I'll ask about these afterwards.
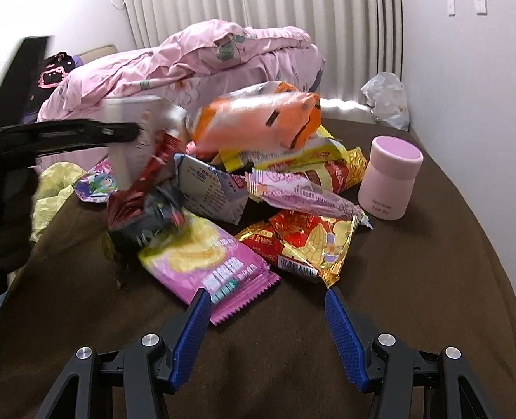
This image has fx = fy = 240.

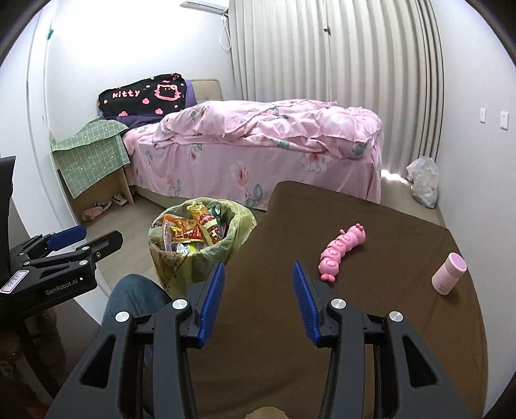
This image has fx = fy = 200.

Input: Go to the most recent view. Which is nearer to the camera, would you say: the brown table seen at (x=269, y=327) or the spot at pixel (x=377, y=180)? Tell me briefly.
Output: That would be the brown table seen at (x=269, y=327).
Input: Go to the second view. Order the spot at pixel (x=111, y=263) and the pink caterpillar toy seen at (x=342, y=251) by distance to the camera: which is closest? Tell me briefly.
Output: That would be the pink caterpillar toy seen at (x=342, y=251).
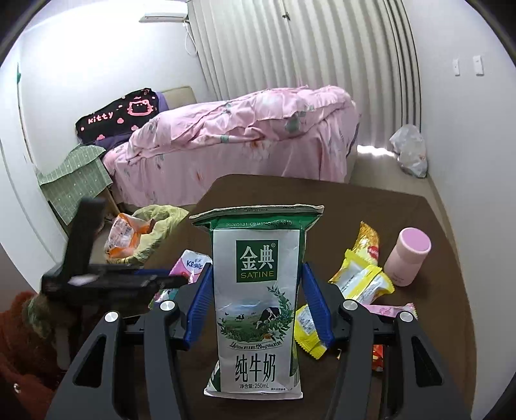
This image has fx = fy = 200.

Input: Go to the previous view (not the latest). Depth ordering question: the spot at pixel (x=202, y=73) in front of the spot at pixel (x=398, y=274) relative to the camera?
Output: no
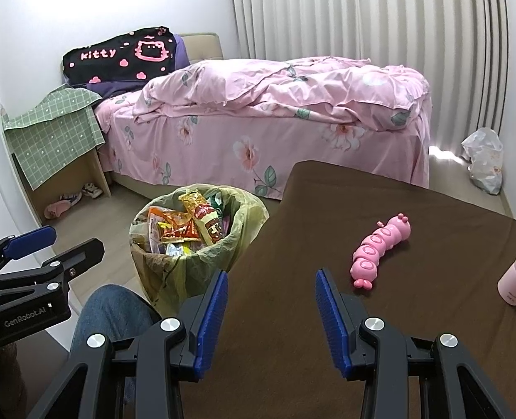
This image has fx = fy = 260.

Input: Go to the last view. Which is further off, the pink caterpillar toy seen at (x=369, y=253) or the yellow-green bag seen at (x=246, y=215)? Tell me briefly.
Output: It would be the yellow-green bag.
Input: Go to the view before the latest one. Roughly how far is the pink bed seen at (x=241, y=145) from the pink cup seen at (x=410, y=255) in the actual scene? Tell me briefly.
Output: 538 millimeters
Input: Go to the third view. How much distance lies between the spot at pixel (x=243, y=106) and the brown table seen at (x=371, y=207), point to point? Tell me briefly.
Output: I'd say 481 millimeters.
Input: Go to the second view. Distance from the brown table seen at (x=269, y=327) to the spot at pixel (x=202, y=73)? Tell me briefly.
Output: That's roughly 2793 millimeters.
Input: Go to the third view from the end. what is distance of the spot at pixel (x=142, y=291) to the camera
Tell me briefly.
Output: Around 324 millimeters.
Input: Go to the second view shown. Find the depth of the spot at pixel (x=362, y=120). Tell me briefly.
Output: Roughly 704 millimeters from the viewpoint.
